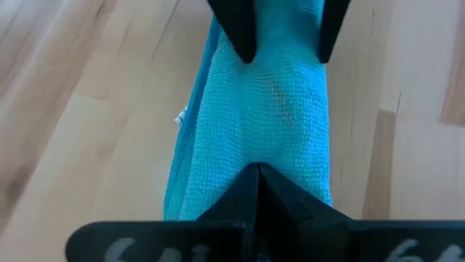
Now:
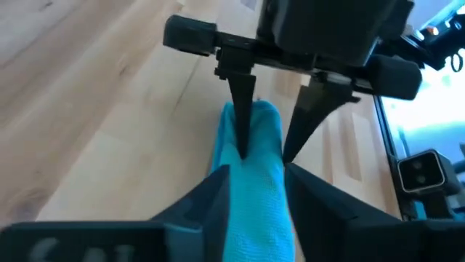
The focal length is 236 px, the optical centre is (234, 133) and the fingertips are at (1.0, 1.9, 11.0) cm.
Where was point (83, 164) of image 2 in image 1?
[60, 132]
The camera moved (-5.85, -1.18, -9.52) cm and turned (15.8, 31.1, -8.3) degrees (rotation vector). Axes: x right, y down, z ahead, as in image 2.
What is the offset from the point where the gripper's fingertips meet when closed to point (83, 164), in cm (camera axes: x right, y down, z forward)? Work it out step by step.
In image 1: (60, 132)
Lens distortion: small
Corrected for the turn = (60, 132) rotated by (-15.8, -31.1, 8.3) degrees = (-355, 165)
Parallax in x = -355 - 83 = -438 px
Pixels from centre = -355 - 234 = -589 px
Depth = (focal length * move right - pixels from centre * move ahead) / parallax = (236 * (-5.85) - (-589) * (-9.52)) / (-438) = (-1380.6 - 5607.28) / (-438) = -6987.88 / (-438) = 16.0 cm
Right of the camera = (x - centre x) * depth / focal length = (83 - 234) * 16.0 / 236 = -10.2 cm
Down from the camera = (y - centre y) * depth / focal length = (164 - 133) * 16.0 / 236 = 2.1 cm
Offset = (right, down, depth) - fingertips = (-10.2, 2.1, 16.0) - (1.0, 1.9, 11.0) = (-11.2, 0.2, 5.0) cm
If I closed now, would that point be between the fingertips? no
